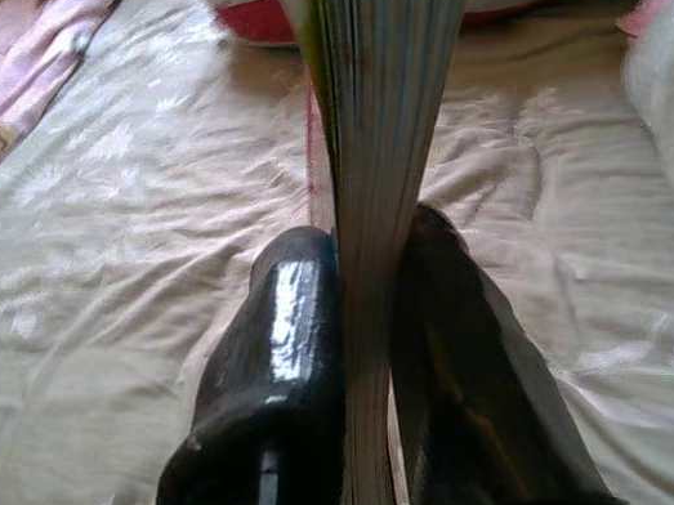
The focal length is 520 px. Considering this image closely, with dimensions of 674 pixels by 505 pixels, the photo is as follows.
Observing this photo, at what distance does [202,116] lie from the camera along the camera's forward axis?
0.72m

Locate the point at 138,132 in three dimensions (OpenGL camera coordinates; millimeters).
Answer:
(-280, 169, -733)

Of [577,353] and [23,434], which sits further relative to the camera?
[23,434]

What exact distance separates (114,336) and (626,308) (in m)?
0.41

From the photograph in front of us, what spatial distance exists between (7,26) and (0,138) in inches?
19.41

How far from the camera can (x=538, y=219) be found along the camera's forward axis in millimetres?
437

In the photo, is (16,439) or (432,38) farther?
(16,439)

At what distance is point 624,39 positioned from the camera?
1.895 feet

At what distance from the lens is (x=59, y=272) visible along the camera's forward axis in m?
0.54

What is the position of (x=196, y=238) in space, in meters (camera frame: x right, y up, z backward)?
(-0.144, 0.013, -0.529)

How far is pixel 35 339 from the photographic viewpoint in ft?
1.57

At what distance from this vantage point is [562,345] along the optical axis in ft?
1.12

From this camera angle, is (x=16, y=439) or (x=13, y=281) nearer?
(x=16, y=439)

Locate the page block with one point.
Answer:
[370, 156]

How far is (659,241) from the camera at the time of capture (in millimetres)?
382

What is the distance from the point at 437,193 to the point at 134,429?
0.33m

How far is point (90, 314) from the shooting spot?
0.48 metres

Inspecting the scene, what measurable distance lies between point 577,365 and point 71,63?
37.84 inches
